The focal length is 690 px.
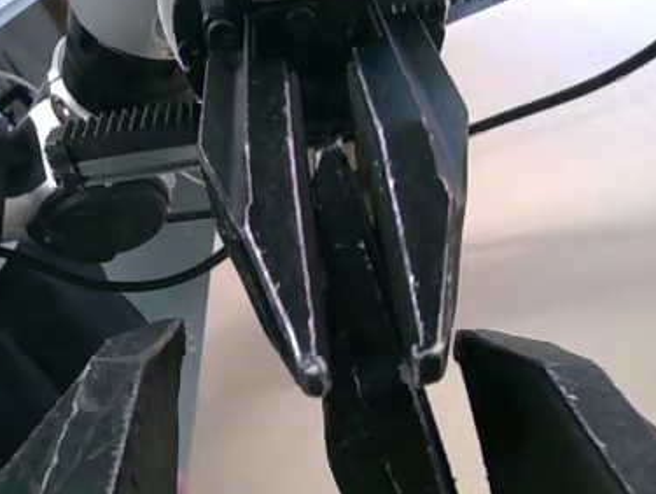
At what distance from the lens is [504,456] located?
0.275 ft

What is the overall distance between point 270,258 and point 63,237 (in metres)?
0.239

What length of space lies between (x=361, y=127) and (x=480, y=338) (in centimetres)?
3.6

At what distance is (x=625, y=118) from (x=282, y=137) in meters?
0.374

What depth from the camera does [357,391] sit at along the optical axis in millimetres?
88

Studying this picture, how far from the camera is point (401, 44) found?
4.60 inches

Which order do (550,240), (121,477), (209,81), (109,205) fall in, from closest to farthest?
(121,477) < (209,81) < (109,205) < (550,240)

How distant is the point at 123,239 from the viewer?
1.009 ft

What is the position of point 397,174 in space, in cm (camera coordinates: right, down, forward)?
(0.9, -1.0, 9.4)

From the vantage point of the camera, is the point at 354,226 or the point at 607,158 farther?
the point at 607,158

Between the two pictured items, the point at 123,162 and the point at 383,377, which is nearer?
the point at 383,377

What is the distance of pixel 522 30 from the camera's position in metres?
0.541

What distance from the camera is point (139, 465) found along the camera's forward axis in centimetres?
6.8

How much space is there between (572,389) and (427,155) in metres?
0.037

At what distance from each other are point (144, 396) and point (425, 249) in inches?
1.50

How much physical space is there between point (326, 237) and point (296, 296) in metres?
0.014

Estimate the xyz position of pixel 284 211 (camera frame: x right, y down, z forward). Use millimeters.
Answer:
(-6, -5, 90)

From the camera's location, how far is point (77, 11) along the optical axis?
232 mm

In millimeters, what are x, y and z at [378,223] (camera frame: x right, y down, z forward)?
(7, -3, 93)

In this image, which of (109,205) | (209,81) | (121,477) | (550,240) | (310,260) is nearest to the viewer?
(121,477)

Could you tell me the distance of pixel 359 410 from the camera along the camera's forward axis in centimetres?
9.0

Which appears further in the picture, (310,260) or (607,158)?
(607,158)

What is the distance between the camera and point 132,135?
196 millimetres
